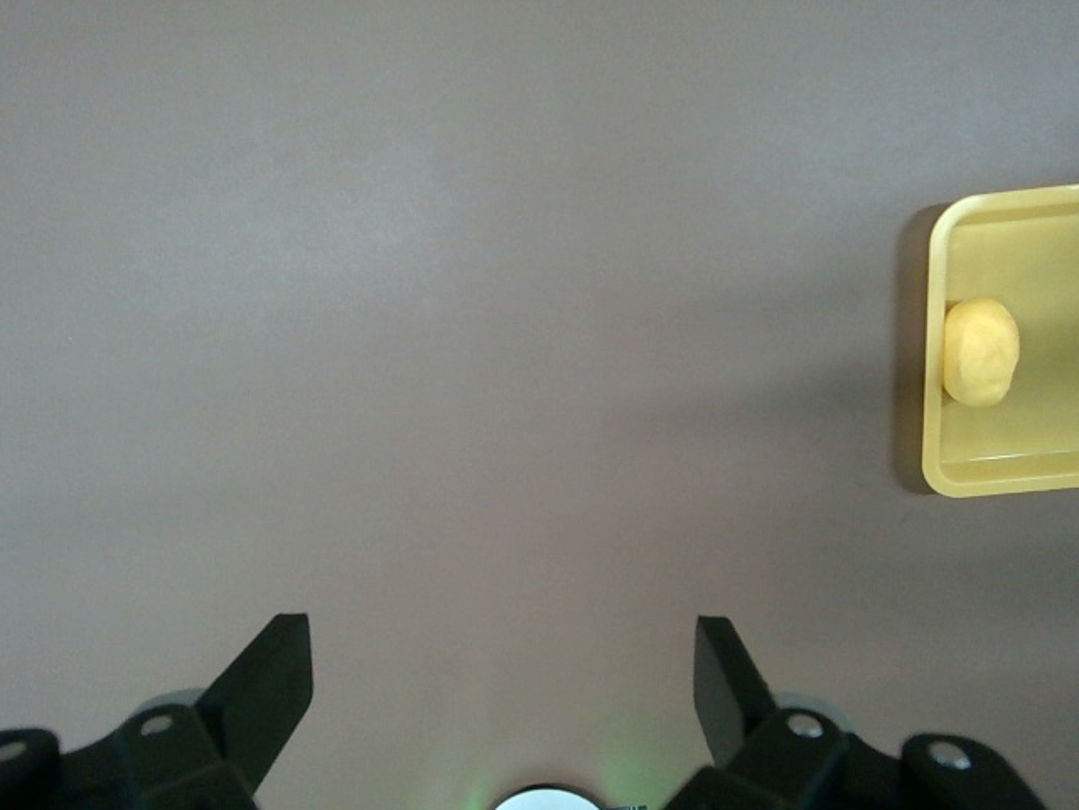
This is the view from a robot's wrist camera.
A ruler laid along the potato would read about 92 millimeters.
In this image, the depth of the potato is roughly 539 millimeters.
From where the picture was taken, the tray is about 587 millimeters away.
